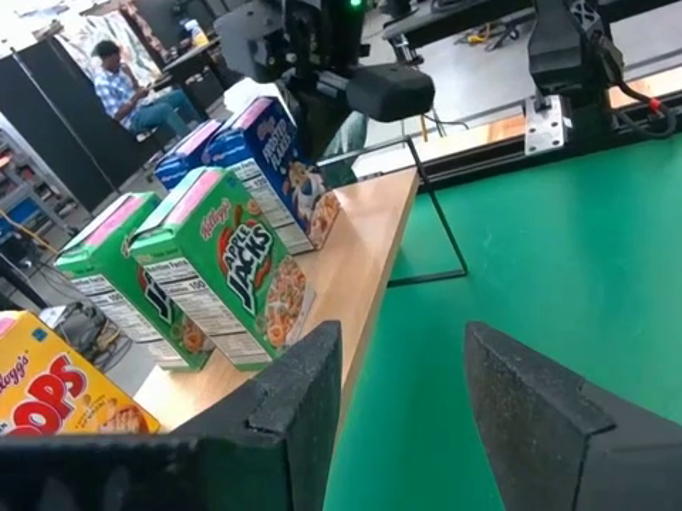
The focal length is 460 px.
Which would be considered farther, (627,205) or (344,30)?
(627,205)

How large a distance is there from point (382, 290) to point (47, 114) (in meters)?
4.977

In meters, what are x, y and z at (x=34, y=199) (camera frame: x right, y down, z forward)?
(-2.526, -0.463, 3.897)

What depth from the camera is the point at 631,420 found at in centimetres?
5.9

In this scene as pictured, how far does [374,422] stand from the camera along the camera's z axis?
0.424 meters

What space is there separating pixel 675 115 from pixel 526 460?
2.030 feet

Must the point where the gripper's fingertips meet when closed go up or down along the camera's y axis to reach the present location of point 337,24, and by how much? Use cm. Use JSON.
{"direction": "up", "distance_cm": 18.5}

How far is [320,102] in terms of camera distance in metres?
0.363

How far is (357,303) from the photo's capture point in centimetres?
33.1

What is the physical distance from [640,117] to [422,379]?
17.45 inches

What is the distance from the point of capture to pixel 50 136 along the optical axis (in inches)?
170.38

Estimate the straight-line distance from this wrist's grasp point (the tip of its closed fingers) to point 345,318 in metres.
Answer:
0.218

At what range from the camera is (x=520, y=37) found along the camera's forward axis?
3.471 metres

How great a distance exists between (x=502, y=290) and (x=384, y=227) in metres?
0.165

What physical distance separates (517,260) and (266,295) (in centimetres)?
30.4

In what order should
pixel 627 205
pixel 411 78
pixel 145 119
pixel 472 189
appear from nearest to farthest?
pixel 411 78 → pixel 627 205 → pixel 472 189 → pixel 145 119

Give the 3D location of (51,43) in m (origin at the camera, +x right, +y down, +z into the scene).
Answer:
(-2.652, -1.951, 4.334)

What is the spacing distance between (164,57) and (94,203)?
5.148ft

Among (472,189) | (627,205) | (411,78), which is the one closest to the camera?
(411,78)

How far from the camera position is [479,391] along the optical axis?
0.303 ft

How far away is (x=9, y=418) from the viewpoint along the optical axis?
248 millimetres

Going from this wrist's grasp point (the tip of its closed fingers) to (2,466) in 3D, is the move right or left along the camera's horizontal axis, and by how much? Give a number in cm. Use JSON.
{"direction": "left", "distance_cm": 4.2}

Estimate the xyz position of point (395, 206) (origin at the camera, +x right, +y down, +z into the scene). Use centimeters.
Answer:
(4.9, -4.4, 41.2)

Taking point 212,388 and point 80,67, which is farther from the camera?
point 80,67

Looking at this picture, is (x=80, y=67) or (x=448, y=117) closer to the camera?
(x=448, y=117)

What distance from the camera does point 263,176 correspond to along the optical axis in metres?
0.366

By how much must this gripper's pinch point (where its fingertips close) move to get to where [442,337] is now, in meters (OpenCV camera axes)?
(0.089, 0.063, 0.355)
